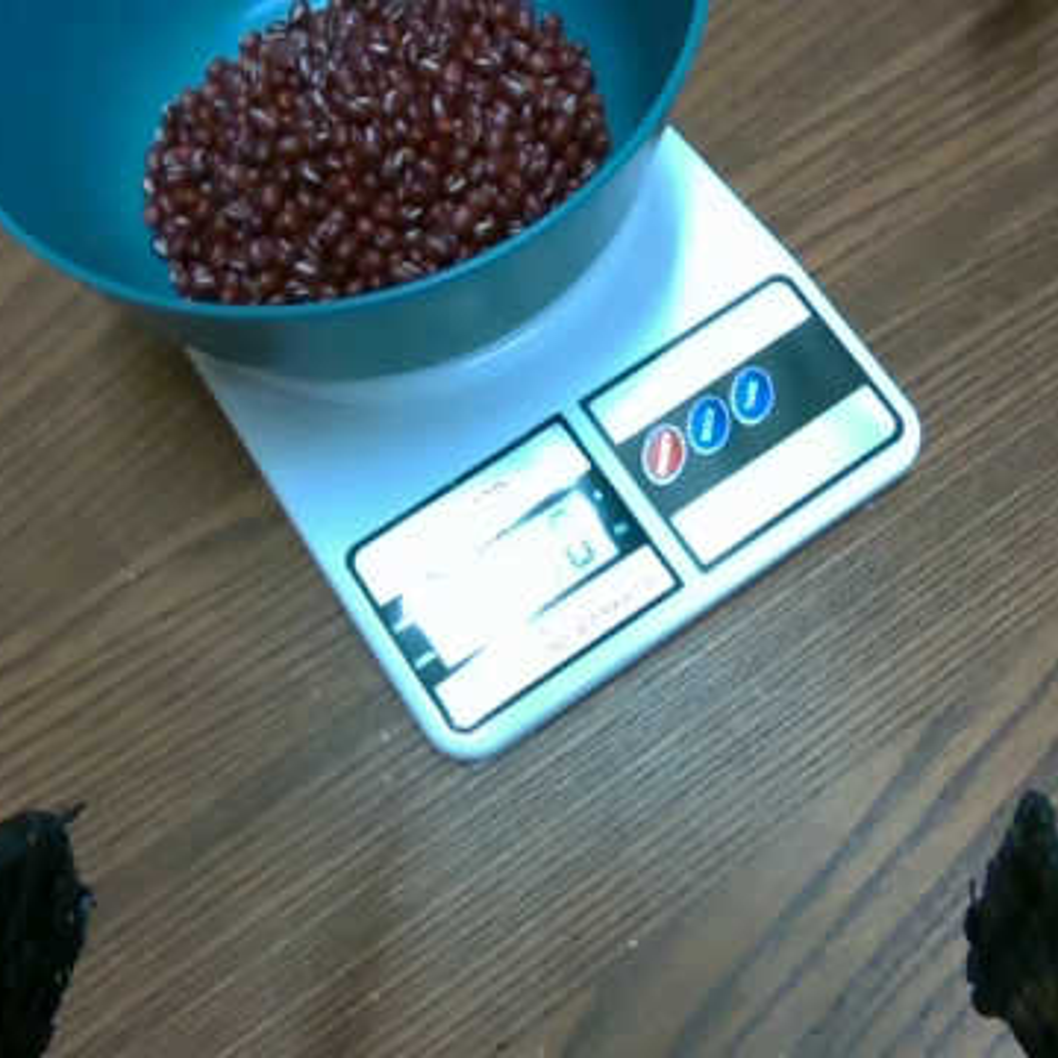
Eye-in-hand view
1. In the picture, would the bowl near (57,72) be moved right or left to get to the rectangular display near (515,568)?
Right.
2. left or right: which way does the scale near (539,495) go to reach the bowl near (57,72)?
Left.
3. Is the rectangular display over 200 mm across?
No.
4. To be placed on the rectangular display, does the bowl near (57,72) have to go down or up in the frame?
Down.
